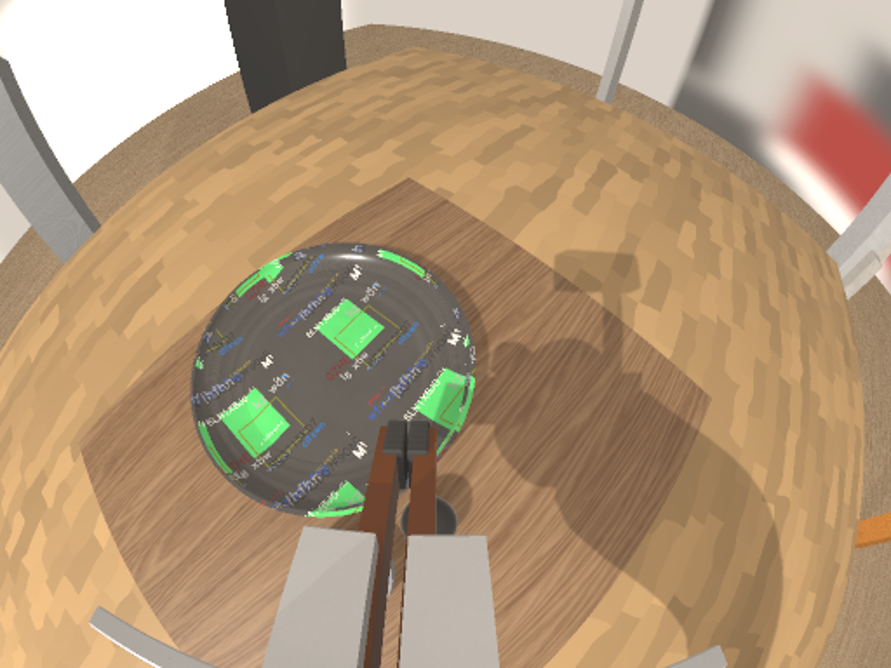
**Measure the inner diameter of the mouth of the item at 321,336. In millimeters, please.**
197 millimetres.

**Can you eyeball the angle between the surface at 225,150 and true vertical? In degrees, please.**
90°.

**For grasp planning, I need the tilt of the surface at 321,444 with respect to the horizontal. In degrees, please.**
0°.

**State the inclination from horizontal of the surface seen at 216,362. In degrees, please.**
31°.

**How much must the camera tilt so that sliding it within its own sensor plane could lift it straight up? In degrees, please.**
60°.

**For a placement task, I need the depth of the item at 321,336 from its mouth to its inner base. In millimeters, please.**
21 millimetres.

